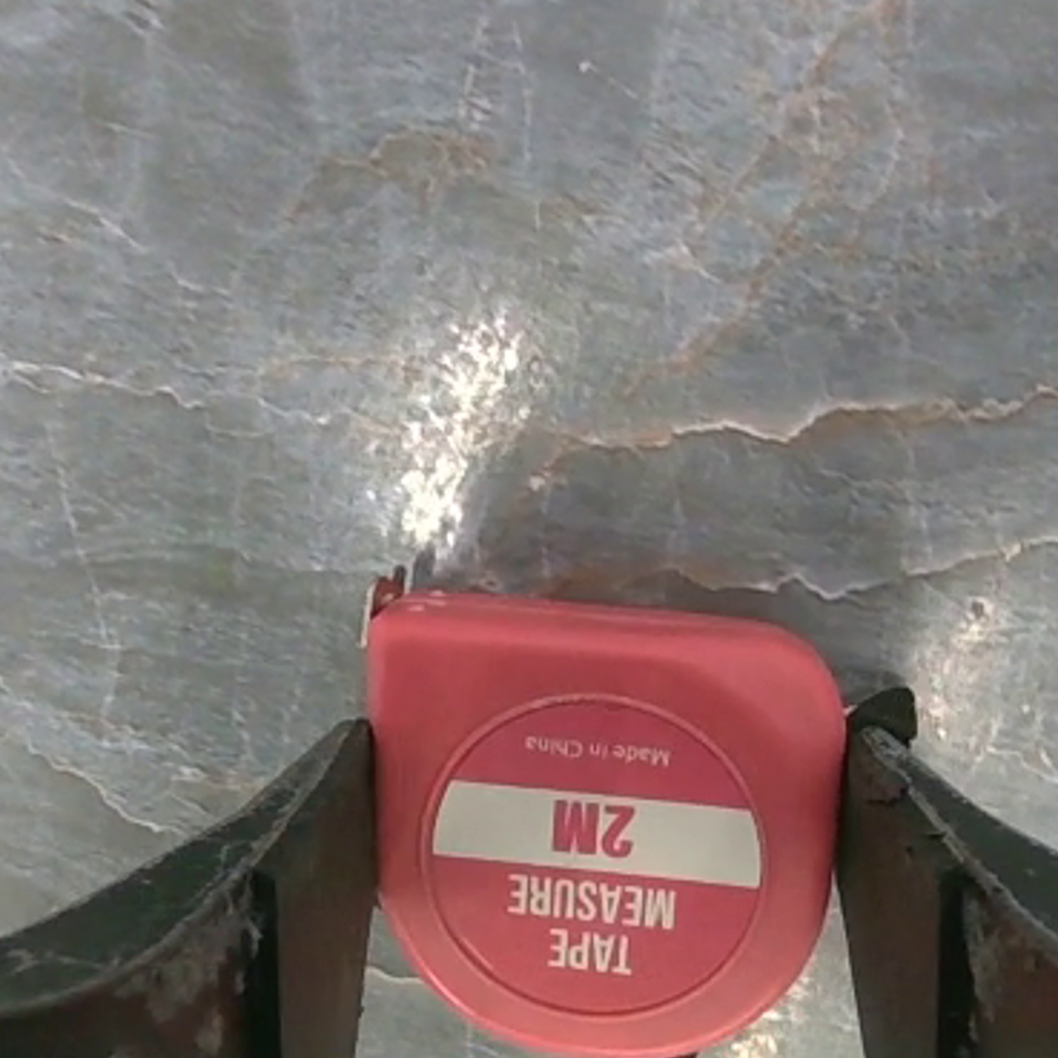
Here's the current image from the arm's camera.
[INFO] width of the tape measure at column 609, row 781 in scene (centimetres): 5.6
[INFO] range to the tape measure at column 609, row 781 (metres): 0.135
